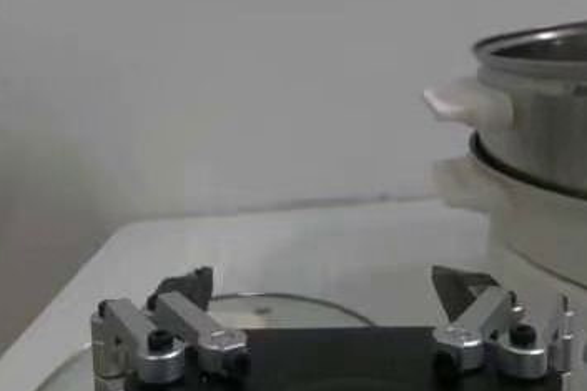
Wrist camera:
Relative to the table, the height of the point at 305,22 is 0.24 metres.
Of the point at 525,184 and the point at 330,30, the point at 330,30 is higher.
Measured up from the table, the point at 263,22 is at 0.24 metres.
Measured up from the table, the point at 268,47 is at 0.21 metres.
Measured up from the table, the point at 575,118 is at 0.19 metres.
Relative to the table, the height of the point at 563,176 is 0.16 metres.
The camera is 0.27 metres above the table.
